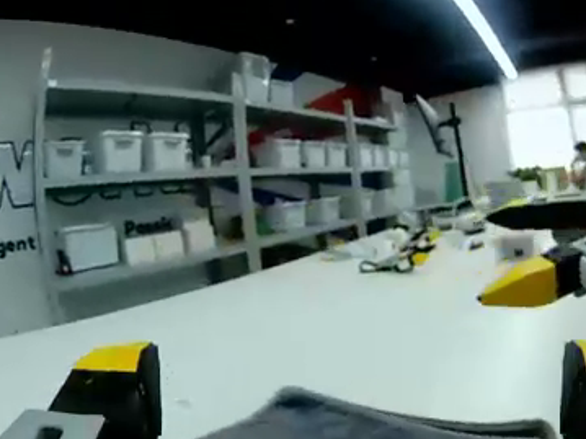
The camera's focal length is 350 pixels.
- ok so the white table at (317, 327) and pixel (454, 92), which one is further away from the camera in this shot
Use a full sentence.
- Of the two, the white table at (317, 327) and pixel (454, 92), the farther is pixel (454, 92).
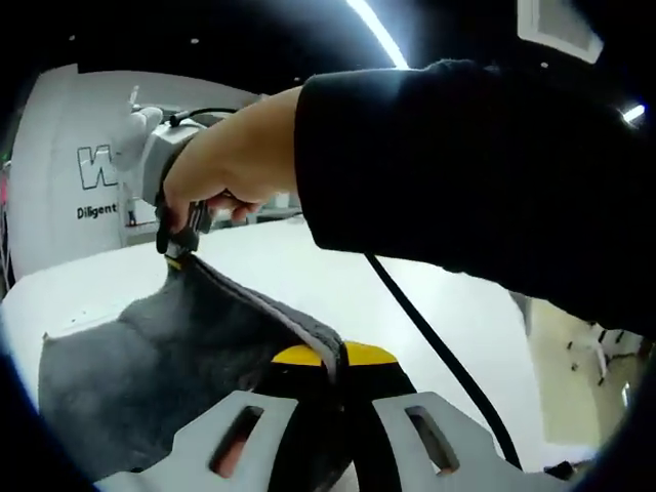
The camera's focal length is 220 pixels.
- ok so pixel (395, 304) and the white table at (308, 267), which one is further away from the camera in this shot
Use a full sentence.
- Of the two, pixel (395, 304) and the white table at (308, 267), the farther is the white table at (308, 267).
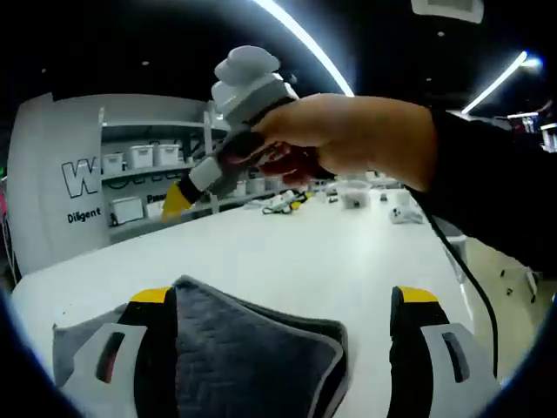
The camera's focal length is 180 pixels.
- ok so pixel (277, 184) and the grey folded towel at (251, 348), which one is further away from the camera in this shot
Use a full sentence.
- Of the two, pixel (277, 184) and the grey folded towel at (251, 348), the farther is pixel (277, 184).
